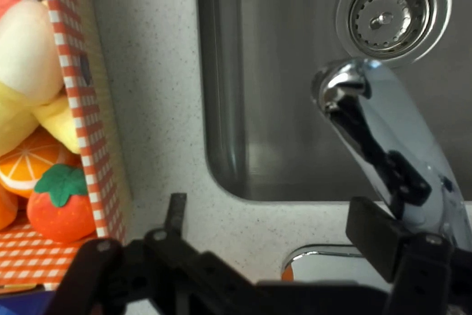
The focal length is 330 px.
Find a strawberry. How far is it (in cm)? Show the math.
Location: (63, 217)
Edges: (49, 168), (66, 242)
Apparent size = √((66 - 49)² + (242 - 168)²) = 76 px
Real size ≈ 5.2 cm
Depth = focal length × real size / apparent size = 330 × 5.2 / 76 = 22.6 cm
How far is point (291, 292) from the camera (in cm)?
9.2
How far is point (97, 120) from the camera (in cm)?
20.9
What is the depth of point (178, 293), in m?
0.099
